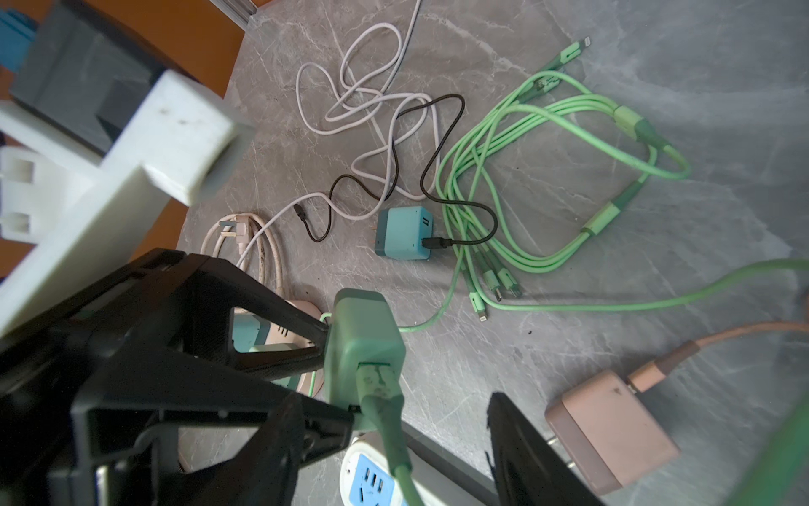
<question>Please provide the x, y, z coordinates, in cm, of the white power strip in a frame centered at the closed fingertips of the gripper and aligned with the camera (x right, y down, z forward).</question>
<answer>[-2.0, 11.4, 11.6]</answer>
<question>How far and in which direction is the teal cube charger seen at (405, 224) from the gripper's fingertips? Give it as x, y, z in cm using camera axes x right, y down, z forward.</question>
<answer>[1.0, -6.6, 14.6]</answer>
